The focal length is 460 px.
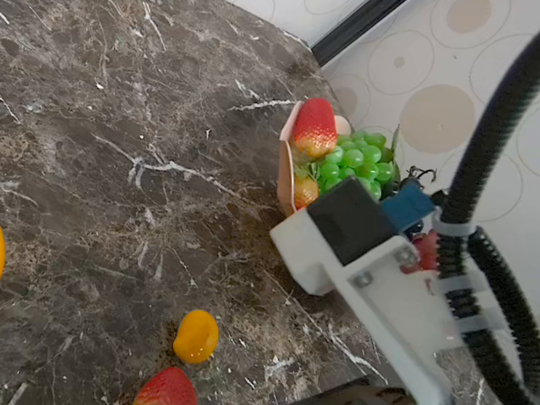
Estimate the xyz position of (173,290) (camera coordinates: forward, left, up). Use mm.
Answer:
(348, 73, -62)

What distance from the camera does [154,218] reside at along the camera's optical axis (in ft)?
1.197

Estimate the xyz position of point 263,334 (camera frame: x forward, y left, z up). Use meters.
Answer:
(0.409, 0.011, -0.101)

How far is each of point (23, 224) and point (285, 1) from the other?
653 millimetres

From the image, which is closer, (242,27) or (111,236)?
(111,236)

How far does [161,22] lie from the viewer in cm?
52.3

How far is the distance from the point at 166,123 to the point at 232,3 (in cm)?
38.3

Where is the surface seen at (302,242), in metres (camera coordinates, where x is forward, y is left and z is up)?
(0.217, -0.011, -0.016)

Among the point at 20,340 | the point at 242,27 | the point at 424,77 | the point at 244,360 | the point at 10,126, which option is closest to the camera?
the point at 20,340

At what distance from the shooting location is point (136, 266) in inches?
12.90

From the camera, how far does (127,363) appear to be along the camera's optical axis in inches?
11.30

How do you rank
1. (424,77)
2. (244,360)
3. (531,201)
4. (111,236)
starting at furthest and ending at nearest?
(424,77)
(531,201)
(244,360)
(111,236)

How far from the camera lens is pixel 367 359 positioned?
52.2cm

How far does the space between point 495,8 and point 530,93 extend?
767mm

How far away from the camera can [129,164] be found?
36.9cm

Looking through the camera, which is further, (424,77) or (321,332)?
(424,77)

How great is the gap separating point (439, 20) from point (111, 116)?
25.97 inches

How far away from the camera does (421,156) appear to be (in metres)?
0.868

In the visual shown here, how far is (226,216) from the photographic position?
44.3cm

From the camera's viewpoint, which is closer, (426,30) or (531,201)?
(531,201)

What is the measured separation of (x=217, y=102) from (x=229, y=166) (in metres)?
0.089

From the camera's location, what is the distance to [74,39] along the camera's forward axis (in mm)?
384

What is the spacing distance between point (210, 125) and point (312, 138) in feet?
0.340
